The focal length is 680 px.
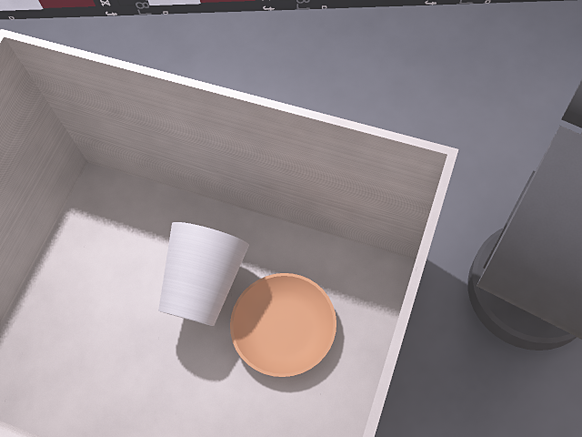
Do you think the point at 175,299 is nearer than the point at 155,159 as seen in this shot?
Yes

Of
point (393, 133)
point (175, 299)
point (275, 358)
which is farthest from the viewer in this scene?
point (275, 358)

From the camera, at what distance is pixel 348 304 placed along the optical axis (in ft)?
2.261

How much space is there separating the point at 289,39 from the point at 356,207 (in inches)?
11.67

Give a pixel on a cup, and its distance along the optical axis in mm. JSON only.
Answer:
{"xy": [199, 271], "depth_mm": 619}

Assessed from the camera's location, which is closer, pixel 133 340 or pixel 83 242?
pixel 133 340

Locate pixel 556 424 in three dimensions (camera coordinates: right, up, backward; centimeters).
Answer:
(24.6, -19.1, -63.1)

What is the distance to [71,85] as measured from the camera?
621 mm

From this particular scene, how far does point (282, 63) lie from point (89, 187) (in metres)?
0.271

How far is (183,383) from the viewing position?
0.666 metres

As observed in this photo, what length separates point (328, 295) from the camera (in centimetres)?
69.4

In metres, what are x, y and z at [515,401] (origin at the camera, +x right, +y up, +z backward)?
(0.212, -0.172, -0.642)

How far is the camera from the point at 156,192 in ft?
2.486

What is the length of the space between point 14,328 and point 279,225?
0.966 feet

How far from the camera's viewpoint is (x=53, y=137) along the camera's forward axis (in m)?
0.698

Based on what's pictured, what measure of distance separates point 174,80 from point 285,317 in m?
0.264

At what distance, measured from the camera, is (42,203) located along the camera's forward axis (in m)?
0.713

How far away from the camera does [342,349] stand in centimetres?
67.0

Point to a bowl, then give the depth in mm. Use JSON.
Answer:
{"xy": [283, 324], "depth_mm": 680}
